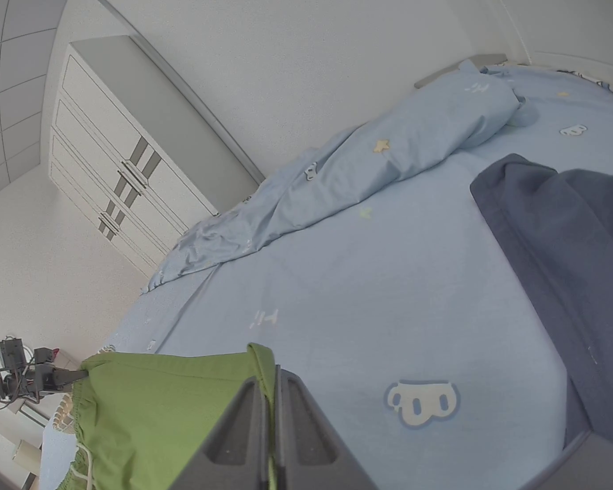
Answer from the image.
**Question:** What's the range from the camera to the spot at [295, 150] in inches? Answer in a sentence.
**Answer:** From the lens, the spot at [295, 150] is about 57.1 inches away.

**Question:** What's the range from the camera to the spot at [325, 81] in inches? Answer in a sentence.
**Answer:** From the lens, the spot at [325, 81] is about 45.3 inches away.

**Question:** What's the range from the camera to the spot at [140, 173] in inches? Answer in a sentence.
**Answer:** From the lens, the spot at [140, 173] is about 46.7 inches away.

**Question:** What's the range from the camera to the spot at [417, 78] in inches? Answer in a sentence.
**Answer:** From the lens, the spot at [417, 78] is about 40.4 inches away.

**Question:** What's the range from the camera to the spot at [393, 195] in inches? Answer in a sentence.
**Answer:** From the lens, the spot at [393, 195] is about 14.8 inches away.

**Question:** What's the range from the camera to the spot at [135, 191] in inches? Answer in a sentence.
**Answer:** From the lens, the spot at [135, 191] is about 50.9 inches away.

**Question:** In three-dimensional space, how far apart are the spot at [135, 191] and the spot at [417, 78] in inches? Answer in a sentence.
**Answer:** The spot at [417, 78] lies at a distance from the spot at [135, 191] of about 73.2 inches.

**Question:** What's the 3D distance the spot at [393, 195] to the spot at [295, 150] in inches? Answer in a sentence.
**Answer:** The straight-line distance between the spot at [393, 195] and the spot at [295, 150] is 47.9 inches.

